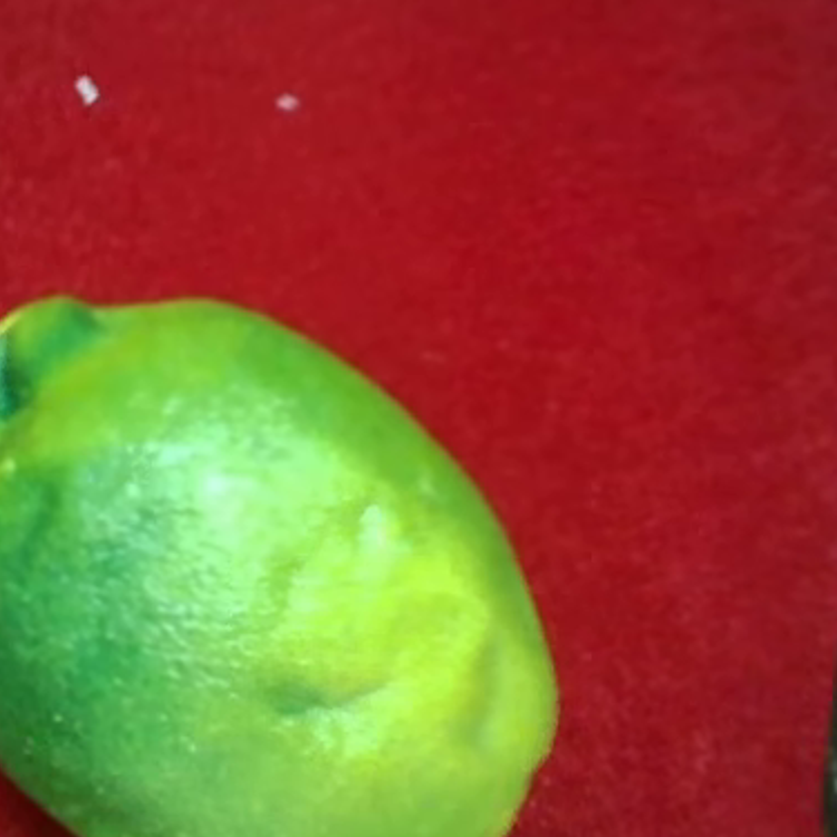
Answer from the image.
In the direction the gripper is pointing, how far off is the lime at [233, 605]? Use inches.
0.6 in
